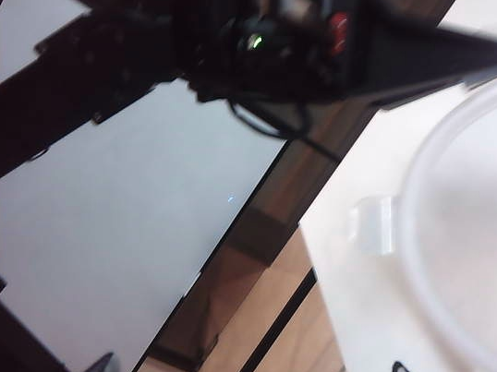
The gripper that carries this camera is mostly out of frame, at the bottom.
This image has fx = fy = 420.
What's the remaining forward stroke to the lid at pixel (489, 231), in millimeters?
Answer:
Along the gripper's pointing direction, the lid at pixel (489, 231) lies ahead of the fingertips by 192 mm.
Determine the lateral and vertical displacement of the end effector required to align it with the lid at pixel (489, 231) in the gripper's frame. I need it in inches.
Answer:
To center the lid at pixel (489, 231) on the tool axis, the gripper moves 5.9 in right and 4.0 in down.
